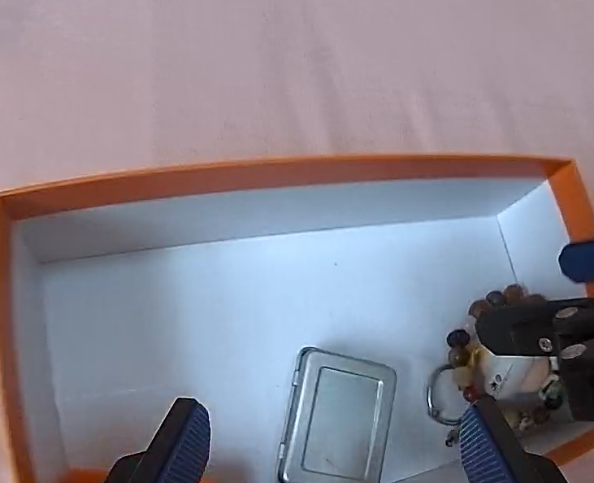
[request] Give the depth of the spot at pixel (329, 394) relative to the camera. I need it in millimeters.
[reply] roughly 199 millimeters
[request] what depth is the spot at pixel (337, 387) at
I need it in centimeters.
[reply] roughly 20.1 centimeters
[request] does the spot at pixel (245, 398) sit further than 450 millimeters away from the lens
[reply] nope
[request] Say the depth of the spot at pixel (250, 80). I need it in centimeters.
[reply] roughly 26.5 centimeters
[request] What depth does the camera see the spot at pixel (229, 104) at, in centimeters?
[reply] roughly 25.5 centimeters
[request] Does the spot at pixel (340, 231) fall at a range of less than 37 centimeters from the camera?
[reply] yep
